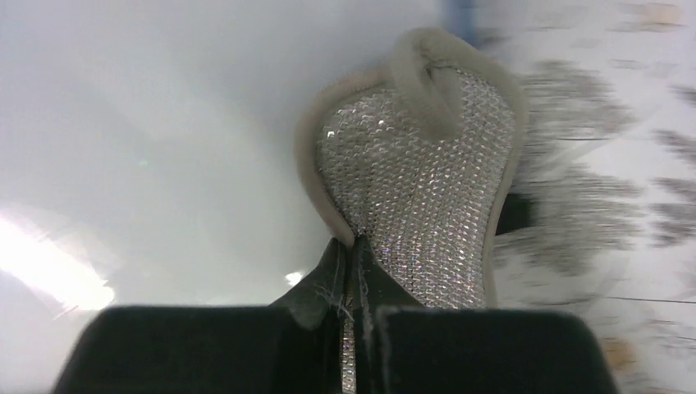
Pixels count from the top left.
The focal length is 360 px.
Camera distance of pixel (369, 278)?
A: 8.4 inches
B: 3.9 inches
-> B
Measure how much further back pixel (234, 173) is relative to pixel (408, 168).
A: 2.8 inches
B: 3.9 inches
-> B
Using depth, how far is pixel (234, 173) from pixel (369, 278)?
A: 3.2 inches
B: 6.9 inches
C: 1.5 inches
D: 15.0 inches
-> B
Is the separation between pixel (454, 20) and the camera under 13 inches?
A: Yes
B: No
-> A
